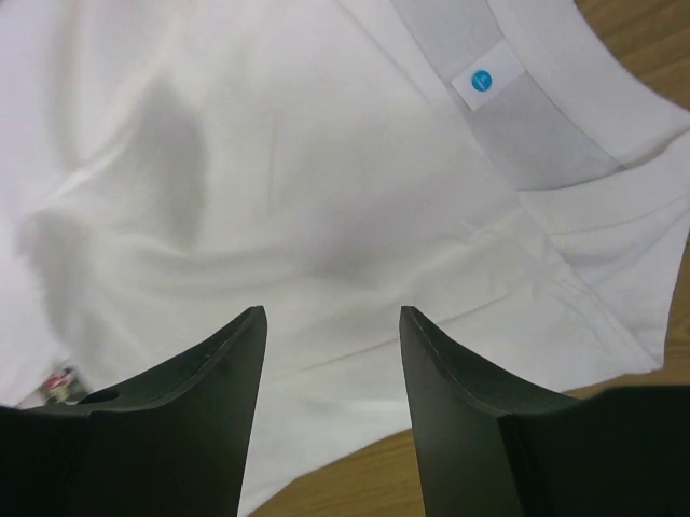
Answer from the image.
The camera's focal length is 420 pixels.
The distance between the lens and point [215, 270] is 208 millimeters.
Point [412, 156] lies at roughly 190 millimeters from the camera.
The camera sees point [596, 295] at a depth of 206 millimeters.
